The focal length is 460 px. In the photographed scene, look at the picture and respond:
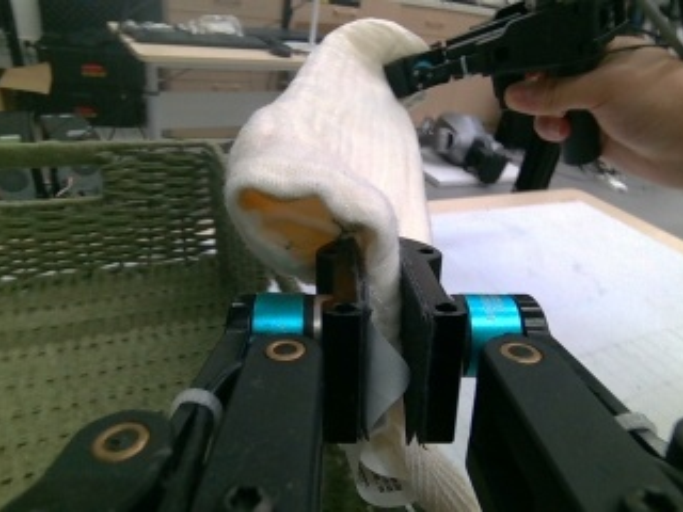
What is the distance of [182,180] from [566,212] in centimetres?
55.6

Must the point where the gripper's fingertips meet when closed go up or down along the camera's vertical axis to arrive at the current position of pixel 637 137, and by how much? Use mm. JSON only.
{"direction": "up", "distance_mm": 75}

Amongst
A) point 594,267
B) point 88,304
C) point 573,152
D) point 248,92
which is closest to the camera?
point 573,152

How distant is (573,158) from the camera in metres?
0.326

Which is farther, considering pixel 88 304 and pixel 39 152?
pixel 88 304

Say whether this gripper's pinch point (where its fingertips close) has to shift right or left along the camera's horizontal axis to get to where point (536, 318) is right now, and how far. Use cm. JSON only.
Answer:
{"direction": "right", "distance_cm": 2.9}

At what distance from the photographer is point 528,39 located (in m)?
0.266

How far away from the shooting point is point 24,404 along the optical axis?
0.906 ft

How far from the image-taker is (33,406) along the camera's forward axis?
27.5cm

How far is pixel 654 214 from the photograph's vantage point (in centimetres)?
271.3

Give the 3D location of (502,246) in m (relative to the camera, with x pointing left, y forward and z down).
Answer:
(-0.194, 0.565, -0.012)

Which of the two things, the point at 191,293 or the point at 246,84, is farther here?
the point at 246,84

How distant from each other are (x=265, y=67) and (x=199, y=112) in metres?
0.557

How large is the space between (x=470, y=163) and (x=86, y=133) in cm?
200.3

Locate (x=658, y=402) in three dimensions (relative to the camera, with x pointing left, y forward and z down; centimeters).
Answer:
(-25.0, 37.0, 11.6)

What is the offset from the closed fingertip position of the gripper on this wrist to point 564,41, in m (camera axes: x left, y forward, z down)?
(-0.118, 0.146, -0.127)

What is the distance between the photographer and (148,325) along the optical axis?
34.8 cm

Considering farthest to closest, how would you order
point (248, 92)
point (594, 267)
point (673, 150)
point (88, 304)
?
point (248, 92), point (594, 267), point (88, 304), point (673, 150)

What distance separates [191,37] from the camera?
5.007 feet

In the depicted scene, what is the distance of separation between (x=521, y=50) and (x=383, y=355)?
247 millimetres

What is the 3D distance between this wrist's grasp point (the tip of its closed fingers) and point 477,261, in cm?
43.4

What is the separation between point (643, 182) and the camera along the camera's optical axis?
10.405ft

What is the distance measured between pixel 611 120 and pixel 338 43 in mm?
171

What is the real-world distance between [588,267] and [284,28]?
1817 millimetres

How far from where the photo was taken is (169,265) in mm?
414

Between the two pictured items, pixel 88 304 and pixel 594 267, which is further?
pixel 594 267

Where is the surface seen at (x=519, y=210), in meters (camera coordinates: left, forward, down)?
(-0.255, 0.671, -0.066)
